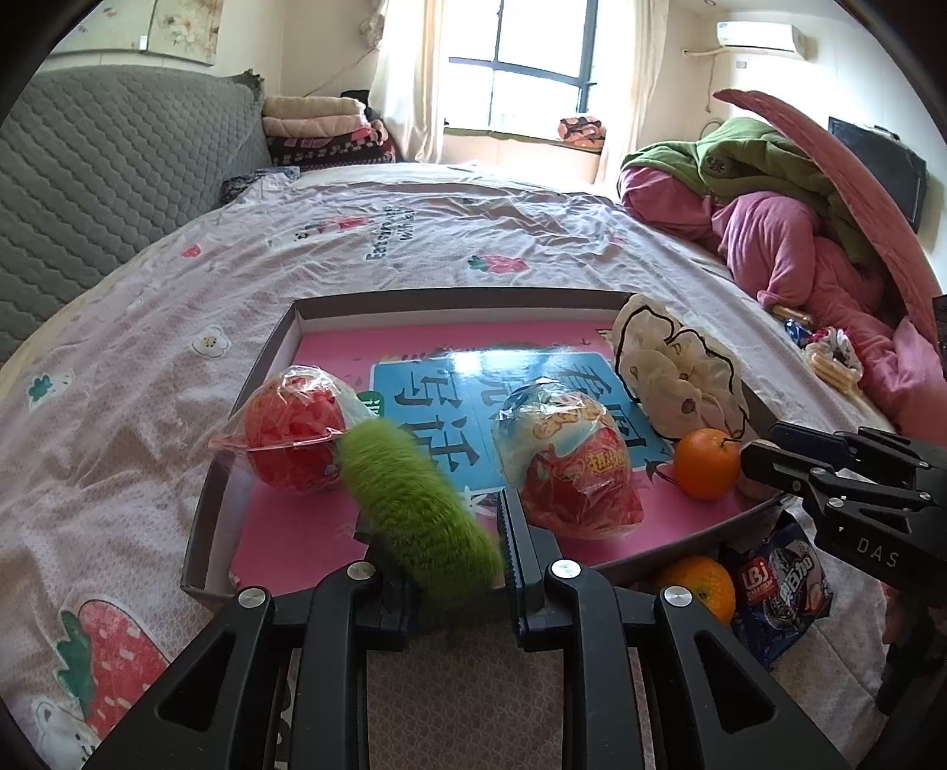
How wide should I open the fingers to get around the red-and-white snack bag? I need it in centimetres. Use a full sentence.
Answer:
From the image, the width of the red-and-white snack bag is estimated at 4.8 cm.
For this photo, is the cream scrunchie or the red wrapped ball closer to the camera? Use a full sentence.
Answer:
Of the cream scrunchie and the red wrapped ball, the one in front from the camera's view is the red wrapped ball.
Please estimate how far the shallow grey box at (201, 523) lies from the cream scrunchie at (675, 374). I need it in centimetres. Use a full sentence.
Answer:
Measured in 3D, the distance from the shallow grey box to the cream scrunchie is 24.0 cm.
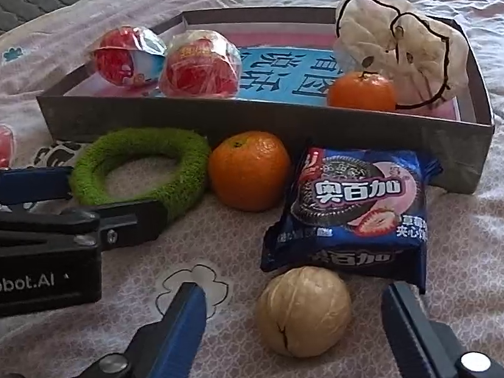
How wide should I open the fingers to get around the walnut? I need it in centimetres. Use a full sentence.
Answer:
From the image, the width of the walnut is estimated at 3.3 cm.
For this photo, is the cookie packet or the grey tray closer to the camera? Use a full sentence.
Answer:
Of the cookie packet and the grey tray, the one in front from the camera's view is the cookie packet.
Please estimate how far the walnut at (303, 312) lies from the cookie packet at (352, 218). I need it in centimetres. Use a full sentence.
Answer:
Measured in 3D, the distance from the walnut to the cookie packet is 4.1 cm.
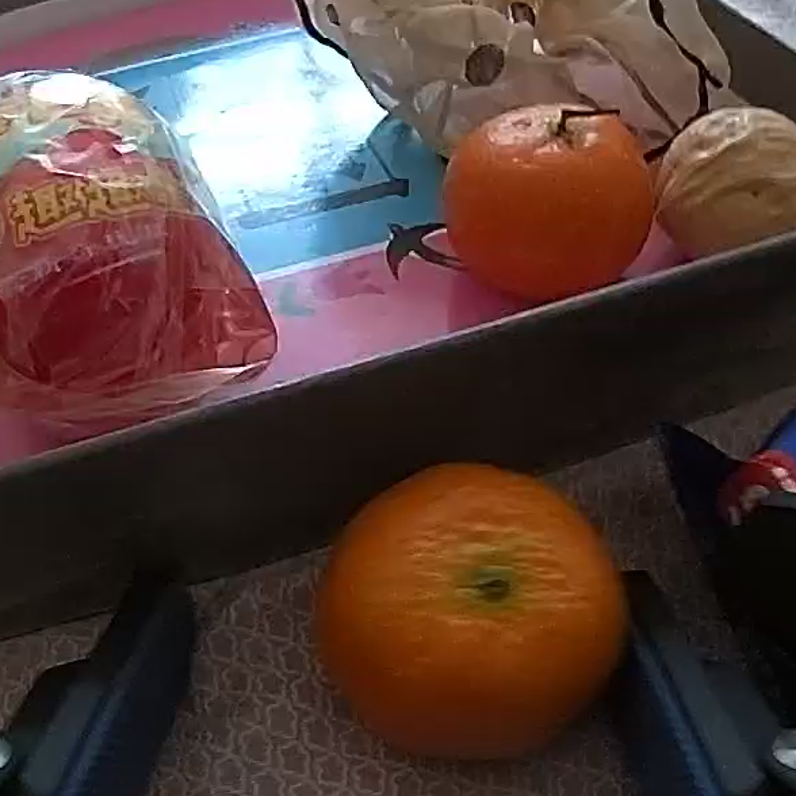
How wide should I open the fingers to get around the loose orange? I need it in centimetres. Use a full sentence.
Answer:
From the image, the width of the loose orange is estimated at 3.8 cm.
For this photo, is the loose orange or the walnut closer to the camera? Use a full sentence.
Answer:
Of the loose orange and the walnut, the one in front from the camera's view is the loose orange.
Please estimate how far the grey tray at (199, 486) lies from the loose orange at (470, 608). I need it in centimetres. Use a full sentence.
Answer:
Measured in 3D, the distance from the grey tray to the loose orange is 3.7 cm.
